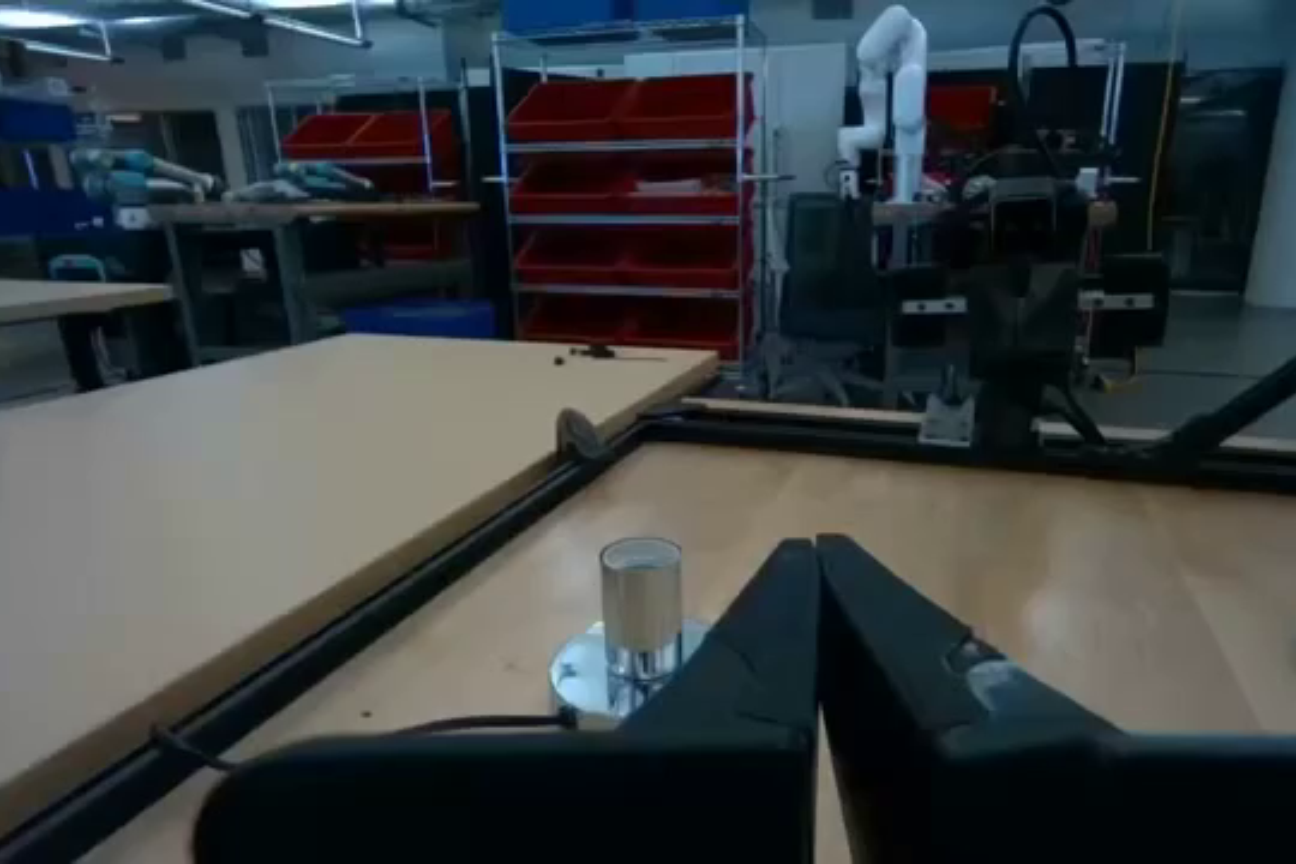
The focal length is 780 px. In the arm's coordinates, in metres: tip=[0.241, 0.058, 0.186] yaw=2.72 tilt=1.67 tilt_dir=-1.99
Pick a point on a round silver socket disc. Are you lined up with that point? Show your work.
Round silver socket disc: at (603, 697)
Going straight down, the gripper lands: below the picture
Error right in the picture ≈ -0.078 m
Error up in the picture ≈ 0.237 m
Picture right, in the arm's axes = (cos(yaw), sin(yaw)) = (cos(2.72), sin(2.72)) = (-0.912, 0.409)
Picture up, in the arm's axes = (-sin(yaw), cos(yaw)) = (-0.409, -0.912)
Move = error right × picture right + error up × picture up = -0.078 × (-0.912, 0.409) + 0.237 × (-0.409, -0.912) = (-0.026, -0.248) m
New position = tip + move = (0.241, 0.058) + (-0.026, -0.248) = (0.215, -0.190) m
Distance to move = √((-0.026)² + (-0.248)²) = 0.249 m
Lined up (within 0.02 m)? 0.249 ≥ 0.02, so no
